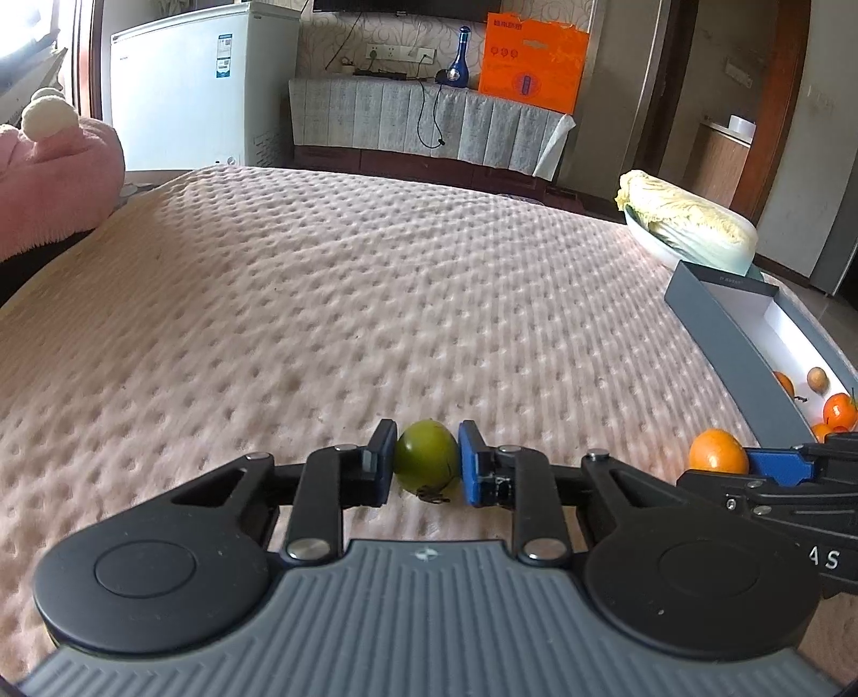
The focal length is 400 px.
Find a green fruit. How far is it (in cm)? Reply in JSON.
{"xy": [427, 465], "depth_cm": 13.6}
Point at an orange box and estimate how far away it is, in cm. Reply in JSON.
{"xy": [531, 59], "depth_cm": 128.3}
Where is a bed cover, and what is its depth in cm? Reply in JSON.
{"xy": [275, 311], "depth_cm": 24.3}
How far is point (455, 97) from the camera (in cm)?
143.1
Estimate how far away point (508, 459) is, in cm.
10.9
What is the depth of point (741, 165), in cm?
204.1
